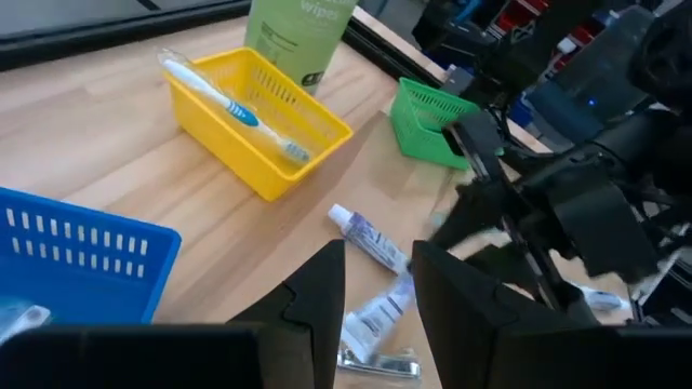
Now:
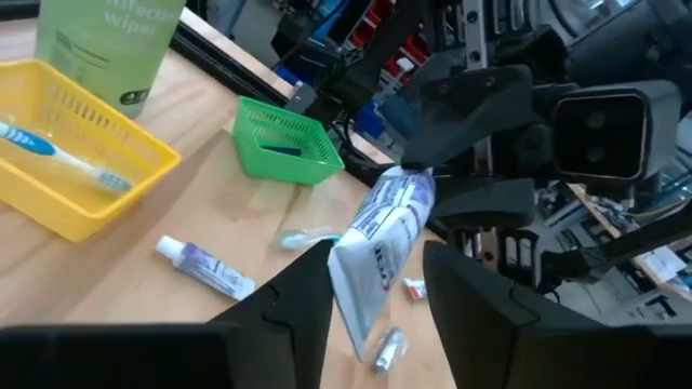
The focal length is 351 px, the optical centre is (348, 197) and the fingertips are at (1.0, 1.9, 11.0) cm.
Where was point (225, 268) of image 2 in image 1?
[385, 241]
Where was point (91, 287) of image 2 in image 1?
[278, 242]
